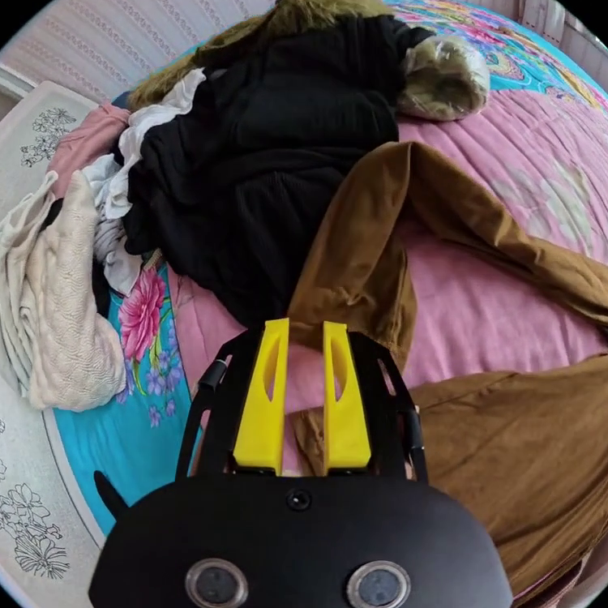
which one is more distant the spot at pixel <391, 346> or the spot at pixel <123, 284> The spot at pixel <123, 284>
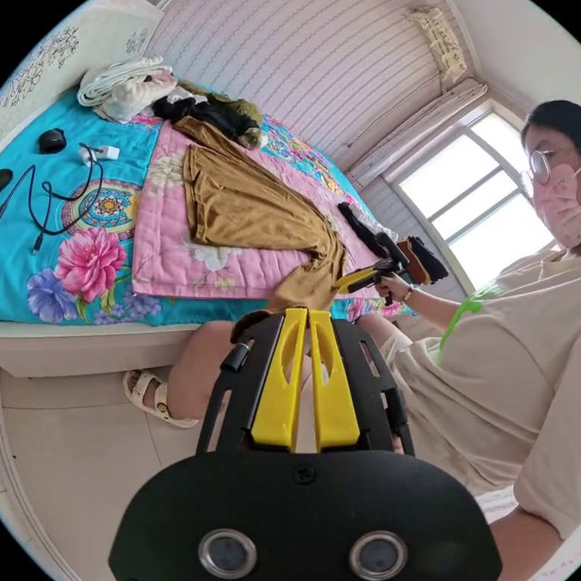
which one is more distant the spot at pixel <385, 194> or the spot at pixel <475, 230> The spot at pixel <385, 194>
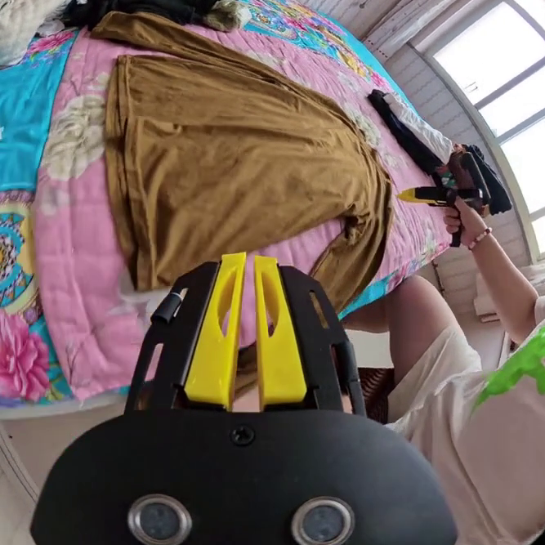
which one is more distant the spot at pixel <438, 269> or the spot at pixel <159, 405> The spot at pixel <438, 269>
